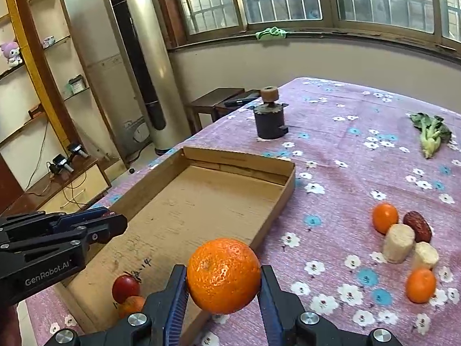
### In image pixel coordinates, with x growing rightward, does the cherry tomato located at (125, 286) have a smaller x value than the smaller orange fruit located at (384, 214)?
Yes

### Which way in the image should the smaller orange fruit located at (384, 214) be dragged so it ends up nearer the small orange located at (224, 275), right or left?
Left

### Taking image rows numbered from the top, is the row of the cherry tomato located at (125, 286) minus the row of the smaller orange fruit located at (384, 214) negative or positive?
Positive

